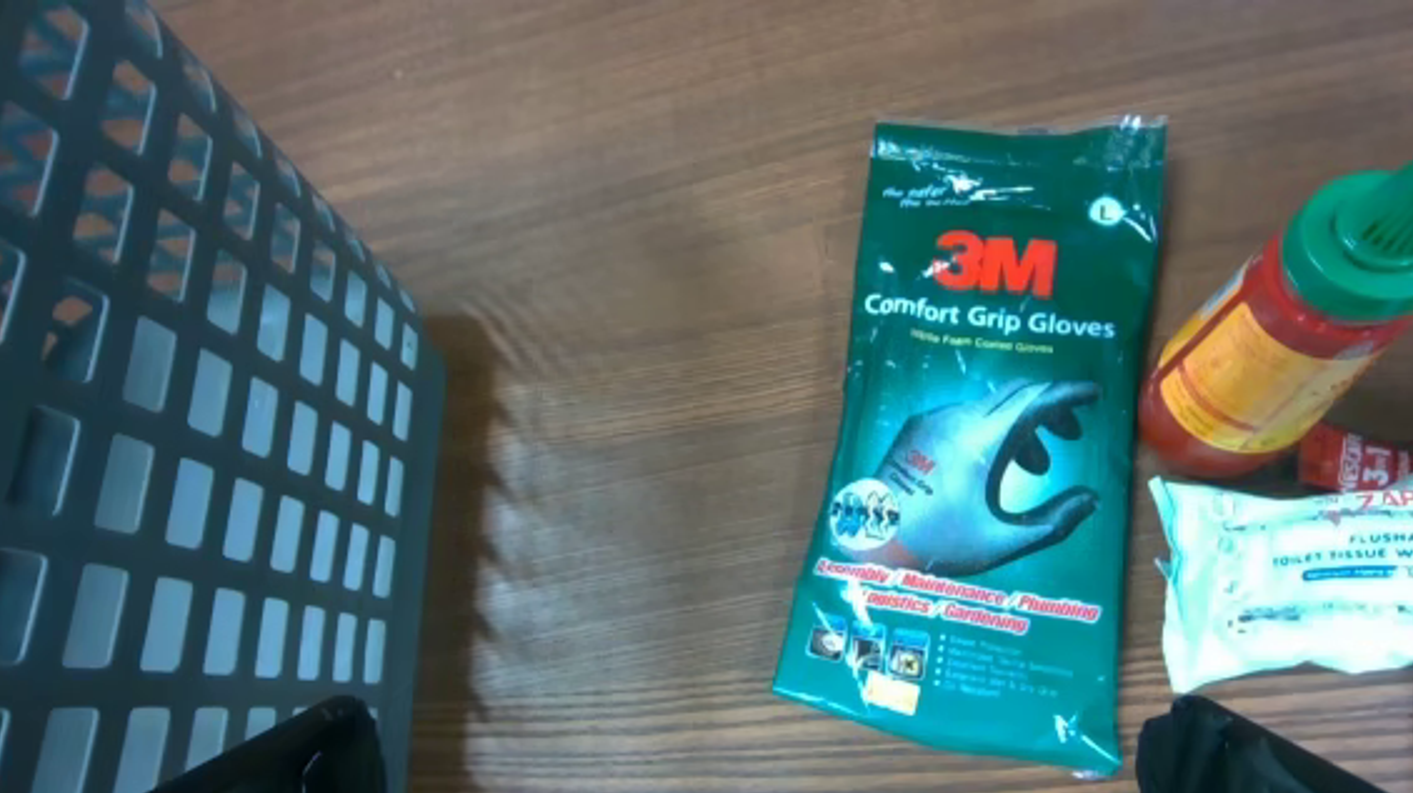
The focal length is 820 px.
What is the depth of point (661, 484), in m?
0.40
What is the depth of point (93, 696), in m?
0.21
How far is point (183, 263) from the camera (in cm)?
25.1
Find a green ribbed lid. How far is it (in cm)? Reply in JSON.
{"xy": [1376, 238], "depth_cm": 21.0}
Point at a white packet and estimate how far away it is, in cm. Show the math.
Position in the image: (1354, 584)
Edges: (1347, 494), (1359, 671)
Size in the image = √((1359 - 1347)² + (671 - 494)²) = 177 px
Physical size ≈ 6.6 cm
Distance = focal length · physical size / size in the image = 820 · 6.6 / 177 = 30.6 cm
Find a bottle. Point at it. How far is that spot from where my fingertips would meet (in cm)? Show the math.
Where the fingertips would meet: at (768, 739), depth ≈ 9.5 cm
Bottle: at (1269, 351), depth ≈ 25.2 cm
Forward = object depth - fingertip depth = 25.2 - 9.5 = 15.7 cm
Right of the fingertips ≈ 15.5 cm
Down from the fingertips ≈ -6.5 cm
Total distance = √(forward² + right² + down²) = √(15.7² + 15.5² + (-6.5)²) = 23.0 cm
